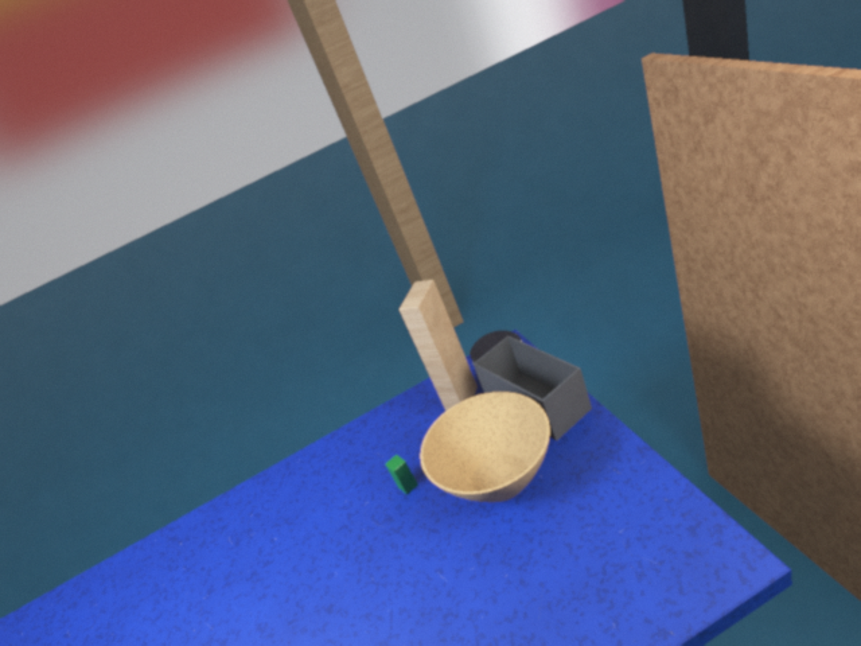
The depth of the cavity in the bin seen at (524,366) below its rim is 7.2 cm.
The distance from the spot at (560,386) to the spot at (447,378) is 16.8 cm.
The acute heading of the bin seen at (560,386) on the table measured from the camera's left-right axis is 53 degrees.
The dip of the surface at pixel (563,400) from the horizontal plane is 90 degrees.
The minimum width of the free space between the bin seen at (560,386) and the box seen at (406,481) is 16.7 cm.
